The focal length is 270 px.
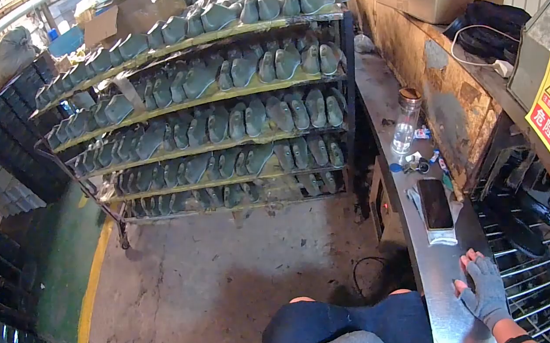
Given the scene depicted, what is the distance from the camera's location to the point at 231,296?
122.1cm

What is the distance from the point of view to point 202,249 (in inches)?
56.06

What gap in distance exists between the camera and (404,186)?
0.677 m

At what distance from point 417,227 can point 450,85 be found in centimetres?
40.8

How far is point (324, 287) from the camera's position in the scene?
117.2 centimetres

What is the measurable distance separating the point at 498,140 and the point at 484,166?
98mm

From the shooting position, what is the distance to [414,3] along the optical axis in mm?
645

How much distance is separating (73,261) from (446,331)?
2116mm

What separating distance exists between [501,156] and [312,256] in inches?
39.50

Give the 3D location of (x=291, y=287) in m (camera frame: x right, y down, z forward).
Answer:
(0.071, 0.549, 1.191)

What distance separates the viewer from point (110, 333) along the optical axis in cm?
114.2

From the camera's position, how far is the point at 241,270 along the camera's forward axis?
4.310 feet

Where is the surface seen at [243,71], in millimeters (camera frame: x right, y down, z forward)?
(-117, -359, 915)

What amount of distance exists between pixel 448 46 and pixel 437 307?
66.8 cm

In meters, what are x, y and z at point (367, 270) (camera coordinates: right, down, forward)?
(0.444, 0.479, 1.189)

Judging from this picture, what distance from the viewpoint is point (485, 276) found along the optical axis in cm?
42.2

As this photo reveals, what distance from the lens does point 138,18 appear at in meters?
0.999

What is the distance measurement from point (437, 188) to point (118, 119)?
122.8cm
